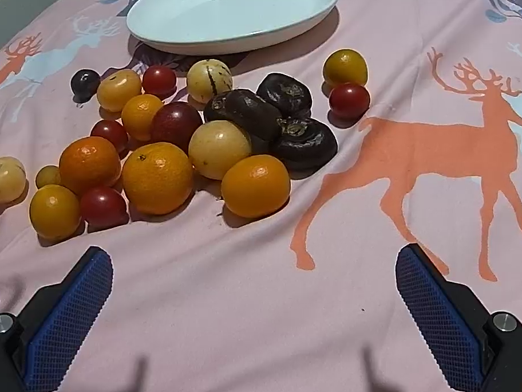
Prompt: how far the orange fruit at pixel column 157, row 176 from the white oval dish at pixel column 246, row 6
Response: 30.0 cm

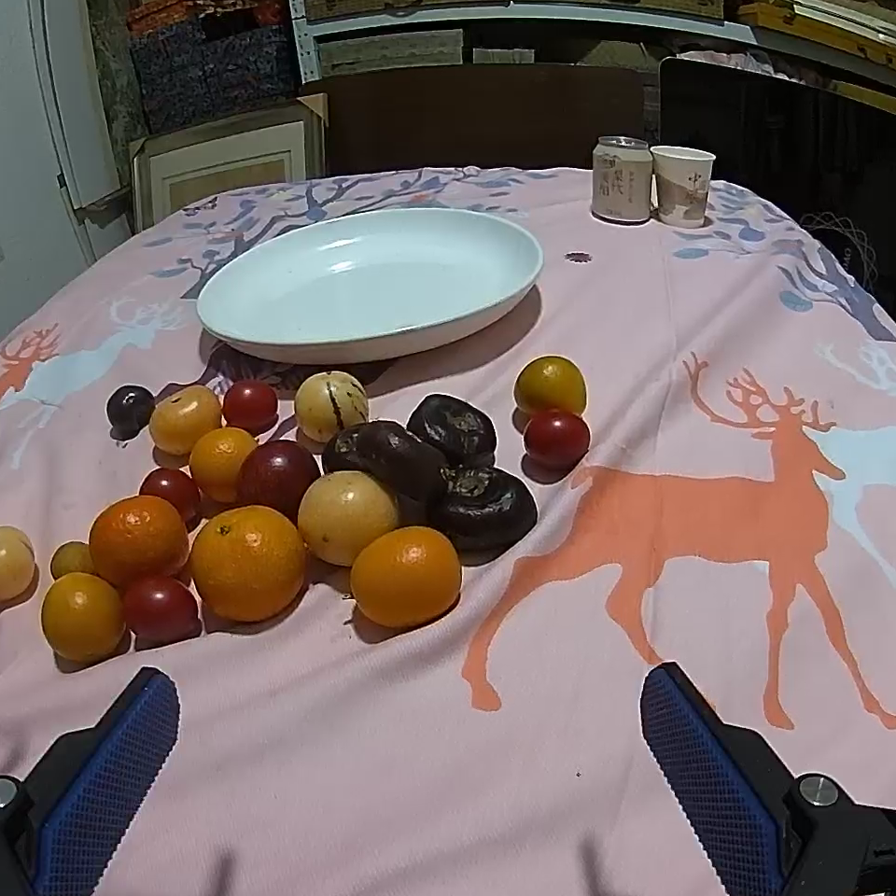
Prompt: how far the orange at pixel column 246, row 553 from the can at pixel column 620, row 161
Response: 53.3 cm

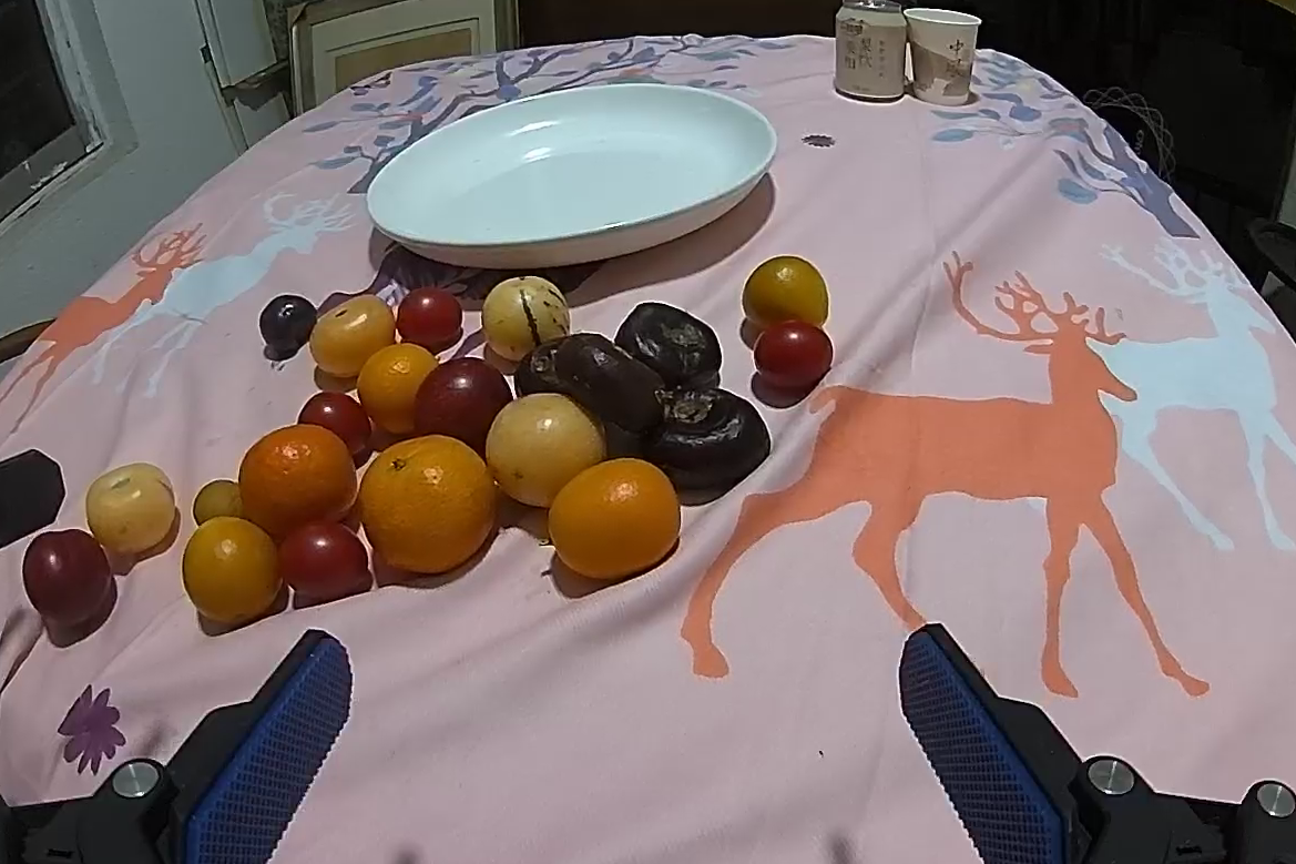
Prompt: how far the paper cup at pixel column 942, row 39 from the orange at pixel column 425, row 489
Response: 56.4 cm

